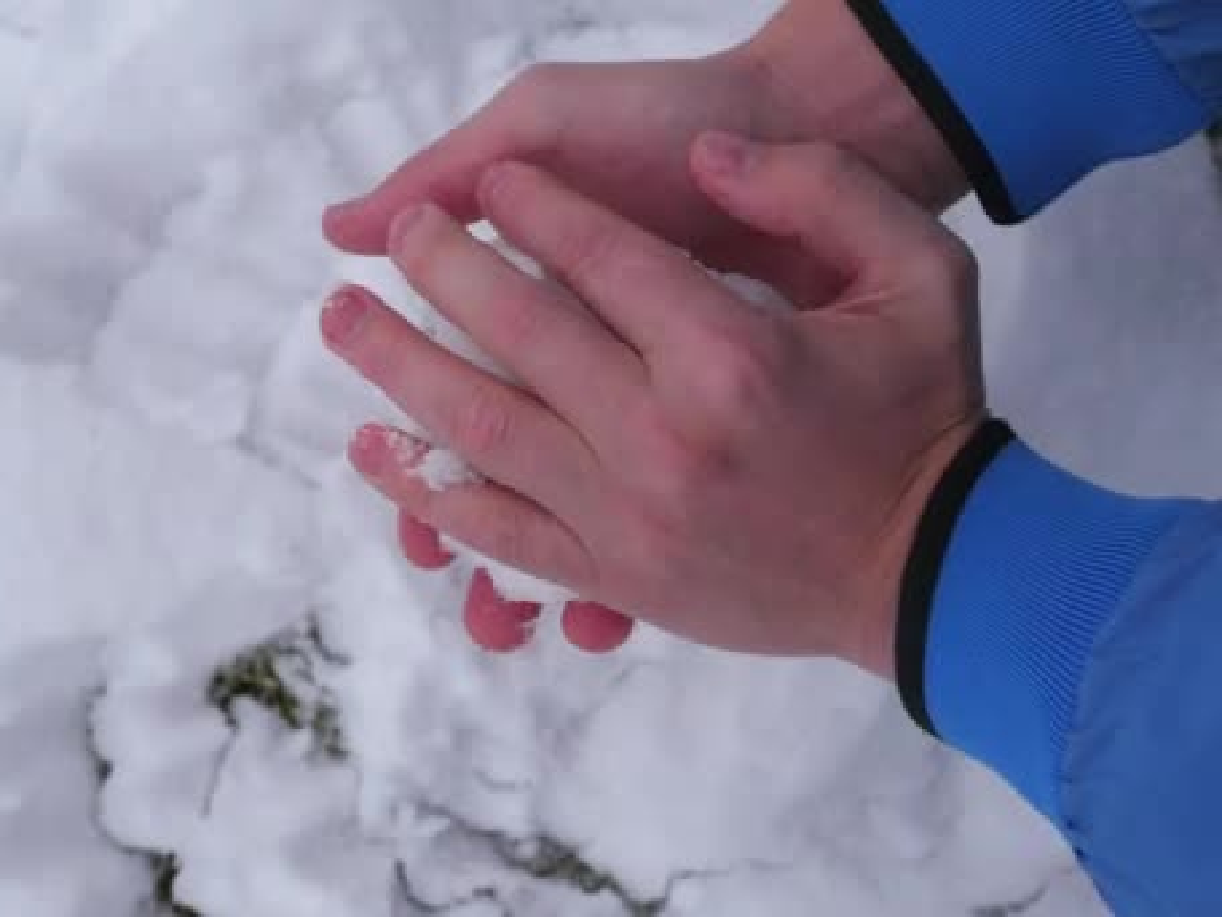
[request] What distance separates the ribbed cuff seen at (1027, 609) from the camera (cm)? Just the number.
[reply] 64
[request] Report the depth value at point (845, 738). Give it in cm. Just the number.
[reply] 78
[request] Could you work out the distance between point (826, 84) and the ribbed cuff seen at (1027, 609) (cm)? Just the number.
[reply] 18
[request] What distance is there between point (845, 738) and point (352, 46) (cm)? Just the number.
[reply] 29
[request] ok so point (352, 46) and point (749, 478), which one is further away from the camera in this shot
[reply] point (352, 46)
[request] Depth to point (826, 84), please. Give it in cm. Just the number.
[reply] 71
